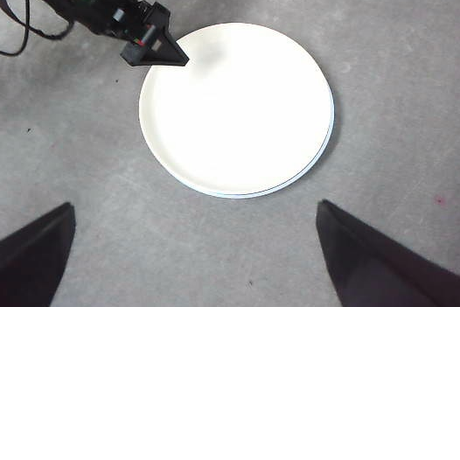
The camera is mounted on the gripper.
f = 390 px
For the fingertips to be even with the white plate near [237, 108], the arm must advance 0.317 m.
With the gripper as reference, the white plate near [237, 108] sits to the right.
